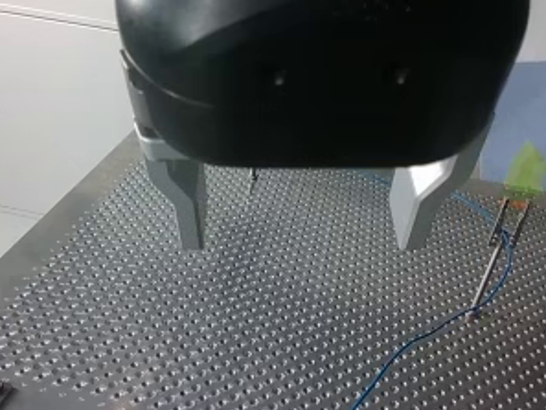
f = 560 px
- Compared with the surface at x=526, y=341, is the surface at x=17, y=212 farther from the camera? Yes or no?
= yes
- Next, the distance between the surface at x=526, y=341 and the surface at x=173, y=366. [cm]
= 42.4
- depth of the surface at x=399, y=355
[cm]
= 62.9
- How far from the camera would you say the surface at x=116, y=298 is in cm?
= 65.4
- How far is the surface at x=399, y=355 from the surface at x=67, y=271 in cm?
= 41.1
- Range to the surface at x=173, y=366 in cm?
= 57.8
